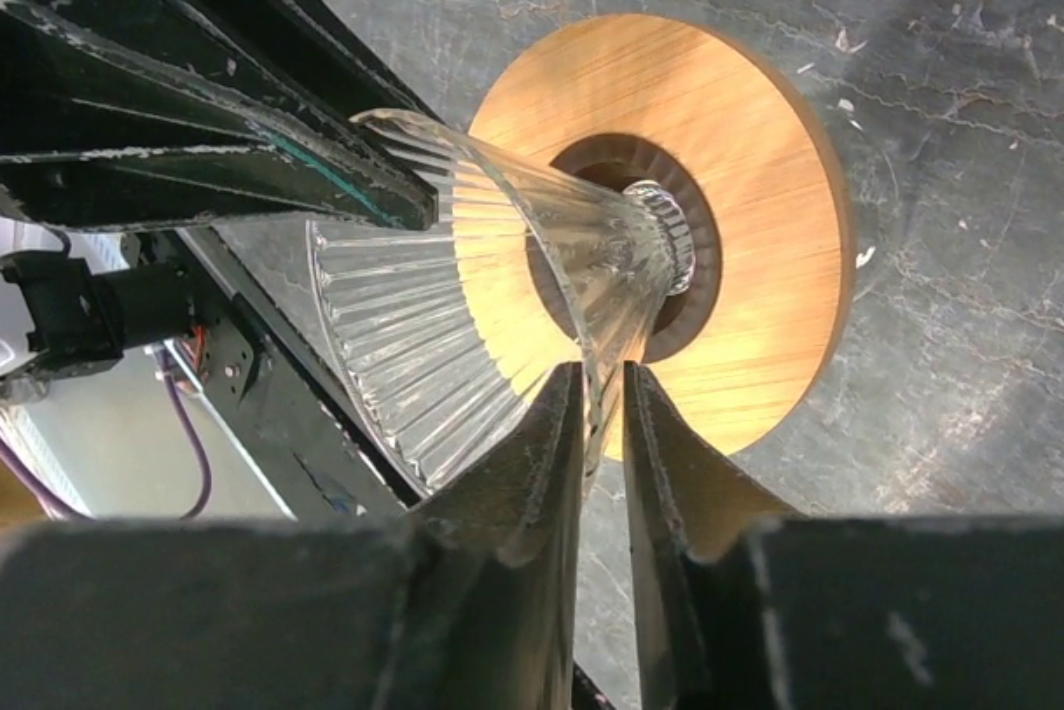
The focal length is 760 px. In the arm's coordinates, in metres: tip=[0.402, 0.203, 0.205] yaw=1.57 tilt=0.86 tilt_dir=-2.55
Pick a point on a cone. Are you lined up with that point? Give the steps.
Cone: pixel (575, 249)
Spot straight below the gripper: (708, 329)
Error right in the image ≈ -0.004 m
Error up in the image ≈ 0.026 m
Image right, in the arm's axes = (cos(yaw), sin(yaw)) = (cos(1.57), sin(1.57)) = (0.001, 1.000)
Image up, in the arm's axes = (-sin(yaw), cos(yaw)) = (-1.000, 0.001)
Move = error right × image right + error up × image up = -0.004 × (0.001, 1.000) + 0.026 × (-1.000, 0.001) = (-0.026, -0.004) m
Goal = tip + move = (0.402, 0.203) + (-0.026, -0.004) = (0.376, 0.199) m
Distance to move = √((-0.026)² + (-0.004)²) = 0.026 m
Lined up (within 0.02 m)? 0.026 ≥ 0.02, so no
